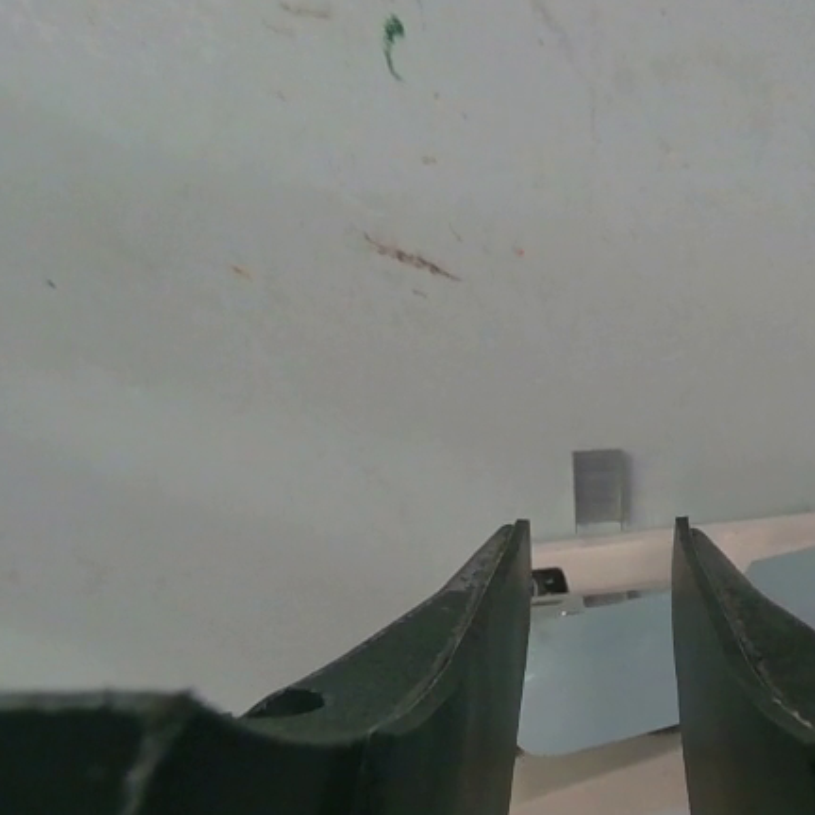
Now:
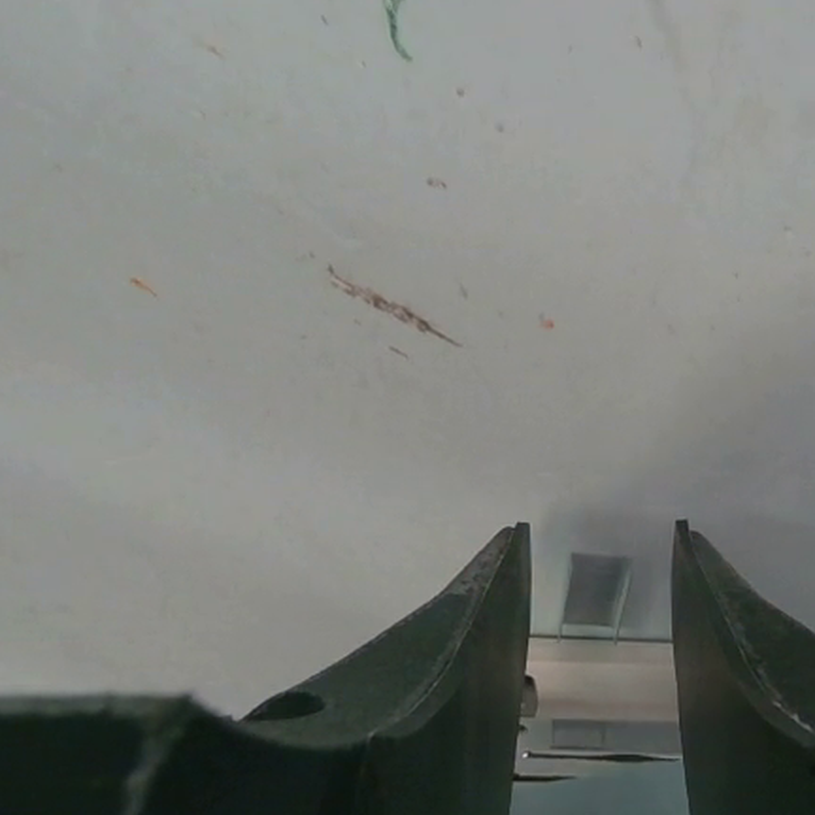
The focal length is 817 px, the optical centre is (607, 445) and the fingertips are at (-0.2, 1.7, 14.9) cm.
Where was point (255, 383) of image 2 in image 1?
[320, 337]
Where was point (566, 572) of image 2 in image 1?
[572, 472]
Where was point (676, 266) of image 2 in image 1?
[600, 192]
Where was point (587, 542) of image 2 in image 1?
[588, 440]
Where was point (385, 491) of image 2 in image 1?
[423, 417]
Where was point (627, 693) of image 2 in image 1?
[634, 570]
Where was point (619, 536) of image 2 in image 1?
[610, 430]
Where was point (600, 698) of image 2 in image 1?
[614, 579]
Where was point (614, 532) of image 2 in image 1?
[605, 427]
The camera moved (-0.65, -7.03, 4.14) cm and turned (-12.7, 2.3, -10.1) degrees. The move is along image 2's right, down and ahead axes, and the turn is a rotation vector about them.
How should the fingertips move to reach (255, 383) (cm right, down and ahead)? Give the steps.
Same point in image 1: (320, 337)
Lens distortion: small
Without the rotation = (320, 337) rotated by (12.7, -2.3, 10.1) degrees = (305, 84)
Disparity in y = 84 - 383 = -299 px
Pixels from centre = 84 - 445 = -361 px
Depth = (focal length × move down - pixels from centre × move ahead) / disparity = (817 × (-7.03) - (-361) × 4.14) / (-299) = (-5743.51 - (-1494.54)) / (-299) = -4248.97 / (-299) = 14.2 cm
Right of the camera = (x - centre x) × depth / focal length = (255 - 607) × 14.2 / 817 = -6.1 cm
Down from the camera = (y - centre y) × depth / focal length = (383 - 445) × 14.2 / 817 = -1.1 cm
Offset = (right, down, depth) - fingertips = (-6.1, -1.1, 14.2) - (-0.2, 1.7, 14.9) = (-5.9, -2.8, -0.7) cm
Between the fingers? no
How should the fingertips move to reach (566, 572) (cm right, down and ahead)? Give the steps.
Same point in image 1: (572, 472)
Lens distortion: small
Without the rotation = (572, 472) rotated by (12.7, -2.3, 10.1) degrees = (550, 280)
Disparity in y = 280 - 572 = -292 px
Pixels from centre = 280 - 445 = -165 px
Depth = (focal length × move down - pixels from centre × move ahead) / disparity = (817 × (-7.03) - (-165) × 4.14) / (-292) = (-5743.51 - (-683.1)) / (-292) = -5060.41 / (-292) = 17.3 cm
Right of the camera = (x - centre x) × depth / focal length = (566 - 607) × 17.3 / 817 = -0.9 cm
Down from the camera = (y - centre y) × depth / focal length = (572 - 445) × 17.3 / 817 = 2.7 cm
Offset = (right, down, depth) - fingertips = (-0.9, 2.7, 17.3) - (-0.2, 1.7, 14.9) = (-0.7, 1.0, 2.4) cm
Between the fingers? no
